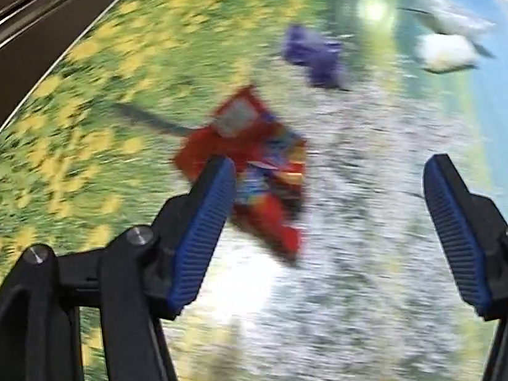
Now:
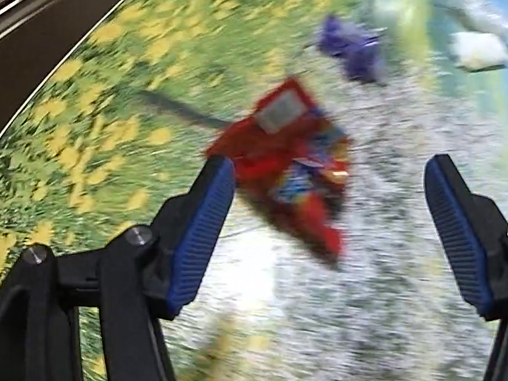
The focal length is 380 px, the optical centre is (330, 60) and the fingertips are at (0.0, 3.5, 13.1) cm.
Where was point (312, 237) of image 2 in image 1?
[272, 236]
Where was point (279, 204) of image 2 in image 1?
[236, 205]
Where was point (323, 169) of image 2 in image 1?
[278, 171]
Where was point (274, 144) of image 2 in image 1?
[231, 148]
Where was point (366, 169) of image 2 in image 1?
[327, 171]
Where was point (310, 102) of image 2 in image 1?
[262, 108]
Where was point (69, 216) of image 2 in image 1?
[49, 221]
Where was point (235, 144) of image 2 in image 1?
[196, 150]
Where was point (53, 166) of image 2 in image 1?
[35, 176]
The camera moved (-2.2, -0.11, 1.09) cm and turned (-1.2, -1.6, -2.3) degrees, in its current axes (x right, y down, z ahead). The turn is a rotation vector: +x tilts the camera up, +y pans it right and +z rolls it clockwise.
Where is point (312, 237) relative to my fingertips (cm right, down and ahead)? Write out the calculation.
Same point in image 1: (272, 236)
Lens distortion: too large to triangulate
Depth by eye ≈ 19.7 cm
Right of the camera ≈ -1.0 cm
Down from the camera ≈ 9.9 cm
From the fingertips = (right, down, depth) − fingertips = (-1.0, 9.9, 19.7) − (0.0, 3.5, 13.1) = (-1.0, 6.4, 6.6) cm
Between the fingers? no
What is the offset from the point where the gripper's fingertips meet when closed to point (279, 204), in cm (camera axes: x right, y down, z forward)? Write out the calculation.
Same point in image 1: (236, 205)
Lens distortion: too large to triangulate
Depth by eye ≈ 19.7 cm
Right of the camera ≈ -2.8 cm
Down from the camera ≈ 7.9 cm
From the fingertips = (right, down, depth) − fingertips = (-2.8, 7.9, 19.7) − (0.0, 3.5, 13.1) = (-2.8, 4.4, 6.6) cm
Between the fingers? no
